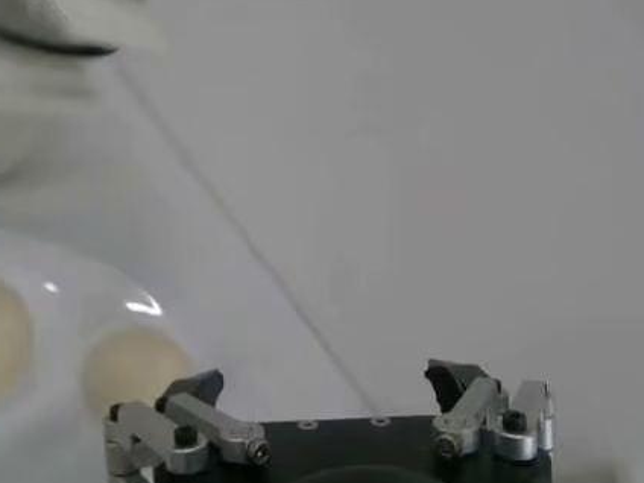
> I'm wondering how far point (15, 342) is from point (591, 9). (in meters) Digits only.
0.541
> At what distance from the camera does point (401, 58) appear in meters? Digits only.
0.535
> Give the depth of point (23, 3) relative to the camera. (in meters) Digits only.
0.261
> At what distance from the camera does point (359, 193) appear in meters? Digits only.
0.570
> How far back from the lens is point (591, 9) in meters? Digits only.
0.468
